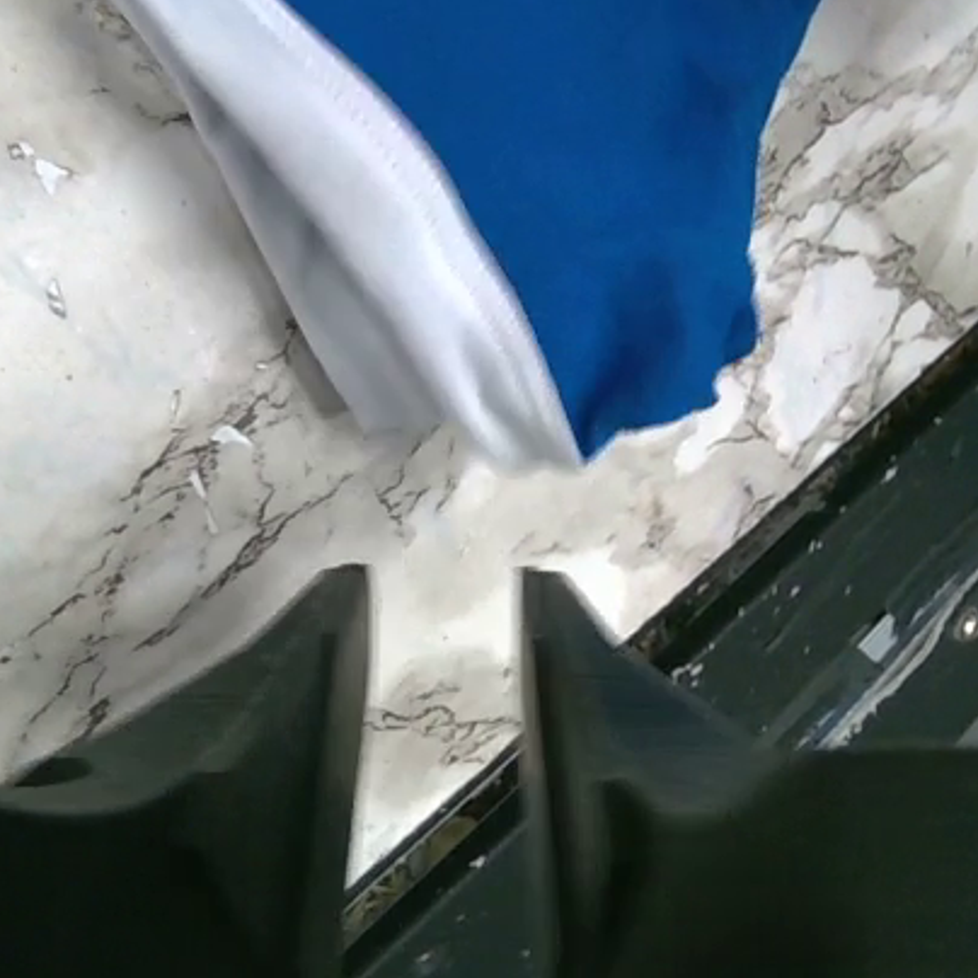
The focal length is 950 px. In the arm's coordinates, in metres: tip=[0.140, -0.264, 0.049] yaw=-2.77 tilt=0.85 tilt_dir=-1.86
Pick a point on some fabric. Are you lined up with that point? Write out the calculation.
Fabric: at (482, 102)
Where the gripper would land, going straight down: (336, 532)
Error right in the picture ≈ 0.021 m
Error up in the picture ≈ 0.077 m
Picture right, in the arm's axes = (cos(yaw), sin(yaw)) = (cos(-2.77), sin(-2.77)) = (-0.932, -0.363)
Picture up, in the arm's axes = (-sin(yaw), cos(yaw)) = (0.363, -0.932)
Move = error right · picture right + error up · picture up = 0.021 · (-0.932, -0.363) + 0.077 · (0.363, -0.932) = (0.008, -0.079) m
Target = tip + move = (0.140, -0.264) + (0.008, -0.079) = (0.148, -0.343) m
Length of the move = √(0.008² + (-0.079)²) = 0.079 m
Lined up (within 0.02 m)? 0.079 ≥ 0.02, so no
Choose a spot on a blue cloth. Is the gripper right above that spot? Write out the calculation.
Blue cloth: at (584, 42)
Where the gripper would land, going straight down: (336, 532)
Error right in the picture ≈ 0.043 m
Error up in the picture ≈ 0.088 m
Picture right, in the arm's axes = (cos(yaw), sin(yaw)) = (cos(-2.77), sin(-2.77)) = (-0.932, -0.363)
Picture up, in the arm's axes = (-sin(yaw), cos(yaw)) = (0.363, -0.932)
Move = error right · picture right + error up · picture up = 0.043 · (-0.932, -0.363) + 0.088 · (0.363, -0.932) = (-0.008, -0.098) m
Target = tip + move = (0.140, -0.264) + (-0.008, -0.098) = (0.132, -0.362) m
Length of the move = √((-0.008)² + (-0.098)²) = 0.098 m
Lined up (within 0.02 m)? 0.098 ≥ 0.02, so no
